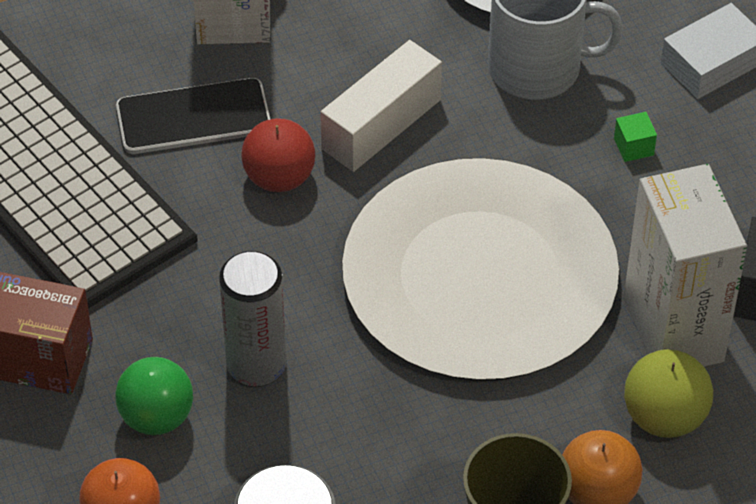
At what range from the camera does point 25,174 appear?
229.2 centimetres

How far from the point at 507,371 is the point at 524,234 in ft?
0.534

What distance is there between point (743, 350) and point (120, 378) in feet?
1.806

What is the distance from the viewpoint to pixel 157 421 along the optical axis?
2093mm

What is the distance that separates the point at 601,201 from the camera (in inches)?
90.20

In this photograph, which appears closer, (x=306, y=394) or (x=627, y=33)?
(x=306, y=394)

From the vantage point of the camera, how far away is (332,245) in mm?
2260

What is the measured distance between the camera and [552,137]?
233.9cm

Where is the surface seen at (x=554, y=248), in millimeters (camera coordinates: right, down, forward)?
(161, -3, 2252)

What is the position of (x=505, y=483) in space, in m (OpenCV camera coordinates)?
(0.106, 0.194, 2.061)

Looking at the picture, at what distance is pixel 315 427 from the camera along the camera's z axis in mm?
2139

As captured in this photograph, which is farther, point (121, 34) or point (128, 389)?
point (121, 34)

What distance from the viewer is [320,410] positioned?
2150 mm

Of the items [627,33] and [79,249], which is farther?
[627,33]

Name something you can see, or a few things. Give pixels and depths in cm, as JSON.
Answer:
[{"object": "block", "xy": [381, 105], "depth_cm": 228.9}]

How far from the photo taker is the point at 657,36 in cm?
241.7

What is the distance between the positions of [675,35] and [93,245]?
0.595 metres

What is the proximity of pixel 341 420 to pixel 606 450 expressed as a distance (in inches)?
9.52
